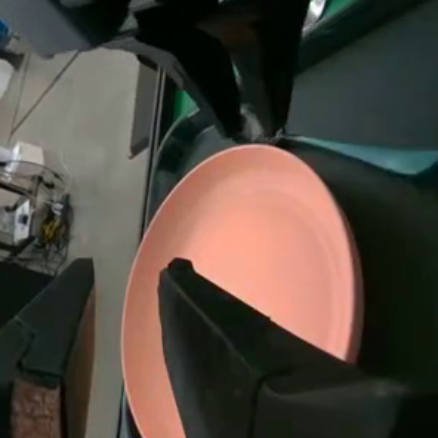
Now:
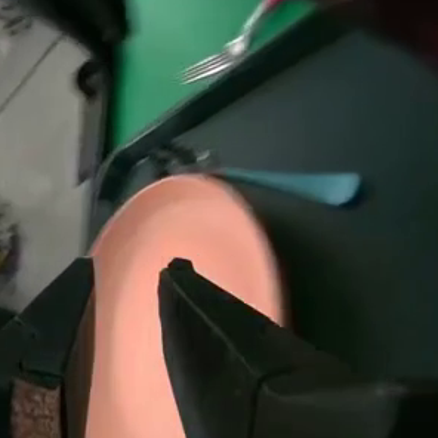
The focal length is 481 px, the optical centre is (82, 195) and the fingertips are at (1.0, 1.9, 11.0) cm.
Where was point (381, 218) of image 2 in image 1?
out of view
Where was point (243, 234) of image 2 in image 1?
[314, 207]
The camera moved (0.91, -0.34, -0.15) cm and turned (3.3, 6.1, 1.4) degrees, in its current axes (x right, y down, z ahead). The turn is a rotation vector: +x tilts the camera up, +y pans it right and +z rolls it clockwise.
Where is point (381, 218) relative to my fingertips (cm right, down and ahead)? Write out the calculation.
Match in image 1: out of view, so can't triangulate
Depth ≈ 28.2 cm
Right of the camera ≈ 17.7 cm
Down from the camera ≈ 1.4 cm
Offset = (right, down, depth) − fingertips = (17.7, 1.4, 28.2) − (1.0, 1.9, 11.0) = (16.7, -0.5, 17.2) cm
Between the fingers? no
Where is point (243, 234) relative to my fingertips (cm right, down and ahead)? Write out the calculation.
Match in image 1: (314, 207)
Lens distortion: small, but there's too little parallax to triangulate reliably
Depth ≈ 34.0 cm
Right of the camera = (x − centre x) × depth ÷ focal length = (243 − 82) × 34.0 ÷ 481 = 11.4 cm
Down from the camera = (y − centre y) × depth ÷ focal length = (234 − 195) × 34.0 ÷ 481 = 2.8 cm
Offset = (right, down, depth) − fingertips = (11.4, 2.8, 34.0) − (1.0, 1.9, 11.0) = (10.4, 0.9, 23.0) cm
Between the fingers? no
